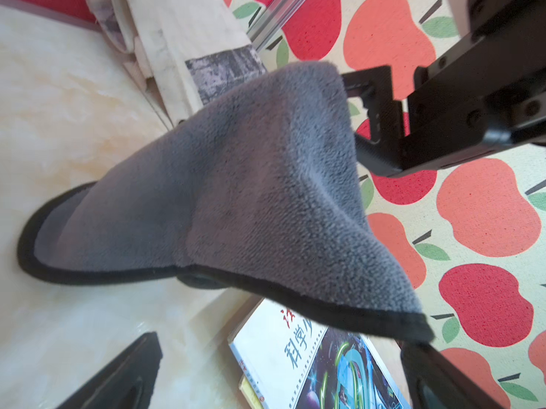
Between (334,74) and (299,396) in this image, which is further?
(299,396)

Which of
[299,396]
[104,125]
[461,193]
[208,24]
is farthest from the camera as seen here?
[461,193]

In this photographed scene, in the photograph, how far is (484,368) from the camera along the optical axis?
0.54 m

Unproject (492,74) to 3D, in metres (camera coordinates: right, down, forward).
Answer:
(0.090, -0.050, 0.099)

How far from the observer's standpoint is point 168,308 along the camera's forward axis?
21.8cm

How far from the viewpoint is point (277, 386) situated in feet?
0.72

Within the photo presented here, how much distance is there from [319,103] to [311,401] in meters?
0.26

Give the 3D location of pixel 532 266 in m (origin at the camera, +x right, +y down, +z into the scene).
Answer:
(0.487, 0.109, 0.452)

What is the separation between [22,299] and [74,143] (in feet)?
0.41

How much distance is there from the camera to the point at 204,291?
249 millimetres

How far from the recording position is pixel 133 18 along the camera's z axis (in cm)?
27.3

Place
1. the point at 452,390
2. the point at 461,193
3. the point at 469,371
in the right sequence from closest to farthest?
the point at 452,390
the point at 461,193
the point at 469,371

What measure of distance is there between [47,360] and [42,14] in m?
0.32

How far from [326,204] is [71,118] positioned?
0.838 feet

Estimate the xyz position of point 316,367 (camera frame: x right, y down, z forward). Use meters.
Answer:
(0.046, 0.163, 0.266)

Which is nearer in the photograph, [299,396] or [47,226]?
[47,226]

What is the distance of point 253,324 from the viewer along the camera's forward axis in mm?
232

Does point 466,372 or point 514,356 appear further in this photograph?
point 466,372

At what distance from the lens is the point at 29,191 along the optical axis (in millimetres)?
183

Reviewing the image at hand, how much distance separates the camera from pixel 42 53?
240mm

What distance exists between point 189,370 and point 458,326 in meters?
0.59

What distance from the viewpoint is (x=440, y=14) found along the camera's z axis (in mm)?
418

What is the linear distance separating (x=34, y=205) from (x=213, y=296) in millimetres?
157
